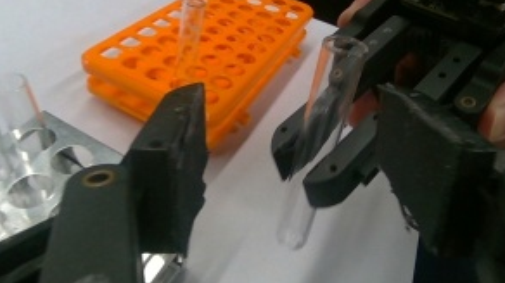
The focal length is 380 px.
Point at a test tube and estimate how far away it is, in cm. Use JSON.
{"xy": [341, 56], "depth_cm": 12.0}
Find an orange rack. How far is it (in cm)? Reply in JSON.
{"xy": [255, 19], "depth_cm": 38.7}
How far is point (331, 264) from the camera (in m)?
0.247
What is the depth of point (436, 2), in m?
0.162
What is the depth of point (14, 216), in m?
0.157
